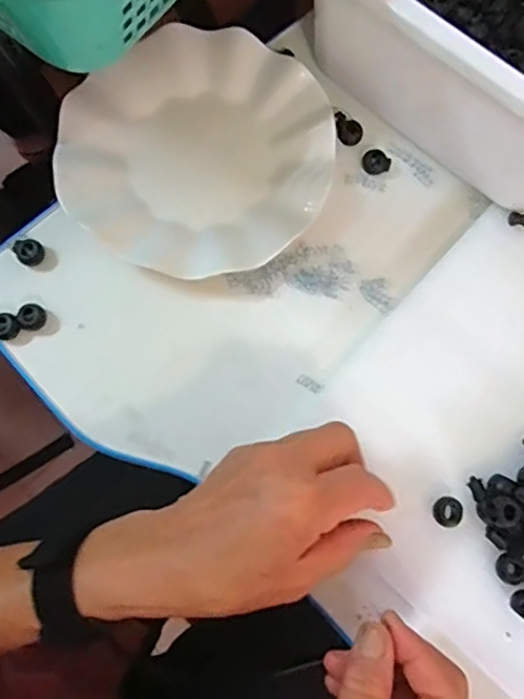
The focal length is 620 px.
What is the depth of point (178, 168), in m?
0.417
